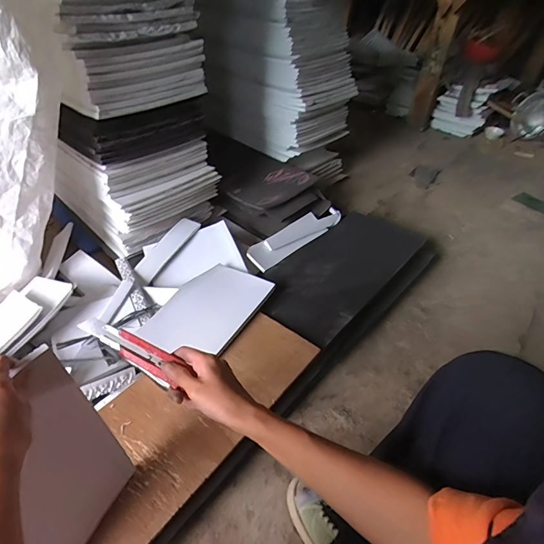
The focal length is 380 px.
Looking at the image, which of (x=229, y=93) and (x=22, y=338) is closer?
(x=22, y=338)

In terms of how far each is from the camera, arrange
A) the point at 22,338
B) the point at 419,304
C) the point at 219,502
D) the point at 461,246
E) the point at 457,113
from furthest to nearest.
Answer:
the point at 457,113 > the point at 461,246 > the point at 419,304 > the point at 22,338 > the point at 219,502

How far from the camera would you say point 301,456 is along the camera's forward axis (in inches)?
14.60

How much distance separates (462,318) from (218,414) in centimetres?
84.4

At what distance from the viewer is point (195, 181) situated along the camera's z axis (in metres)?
1.018

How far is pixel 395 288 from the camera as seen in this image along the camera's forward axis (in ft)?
3.336

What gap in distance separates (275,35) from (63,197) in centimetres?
78.6

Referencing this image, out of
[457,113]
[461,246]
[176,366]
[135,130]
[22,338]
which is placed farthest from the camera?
[457,113]

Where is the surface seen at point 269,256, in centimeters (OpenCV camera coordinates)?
(-0.6, -4.1, 96.7)

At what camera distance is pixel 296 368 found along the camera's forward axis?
73.1cm

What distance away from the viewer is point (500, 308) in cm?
106.8

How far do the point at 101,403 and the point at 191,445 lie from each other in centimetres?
18.5

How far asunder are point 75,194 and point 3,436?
0.904 meters

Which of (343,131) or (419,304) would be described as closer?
(419,304)

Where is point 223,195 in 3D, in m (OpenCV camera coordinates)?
(-0.144, -0.229, 1.127)

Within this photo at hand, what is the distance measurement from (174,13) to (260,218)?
526mm

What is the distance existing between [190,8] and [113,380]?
78.6 centimetres

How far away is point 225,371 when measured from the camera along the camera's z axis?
421 millimetres

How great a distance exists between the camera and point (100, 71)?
0.749m

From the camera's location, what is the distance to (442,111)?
192.6cm

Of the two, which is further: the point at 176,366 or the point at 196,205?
the point at 196,205

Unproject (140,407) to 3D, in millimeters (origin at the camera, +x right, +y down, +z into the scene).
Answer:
(-229, 237, 657)

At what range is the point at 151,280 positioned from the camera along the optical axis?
921mm
